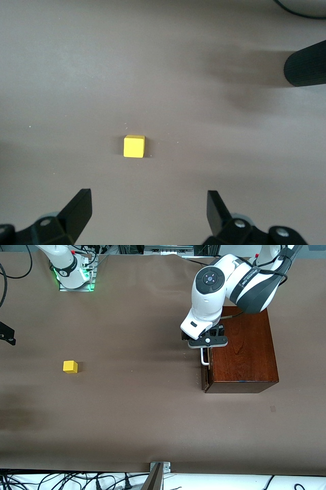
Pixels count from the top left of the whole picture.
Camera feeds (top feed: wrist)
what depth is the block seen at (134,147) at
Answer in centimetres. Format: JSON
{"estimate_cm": 49}

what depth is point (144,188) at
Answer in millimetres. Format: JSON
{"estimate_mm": 560}

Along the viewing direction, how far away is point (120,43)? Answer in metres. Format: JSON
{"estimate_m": 0.52}

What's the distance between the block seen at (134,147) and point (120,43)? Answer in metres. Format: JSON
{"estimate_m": 0.28}

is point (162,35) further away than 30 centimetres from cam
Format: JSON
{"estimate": true}

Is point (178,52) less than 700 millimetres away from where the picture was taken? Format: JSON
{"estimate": true}

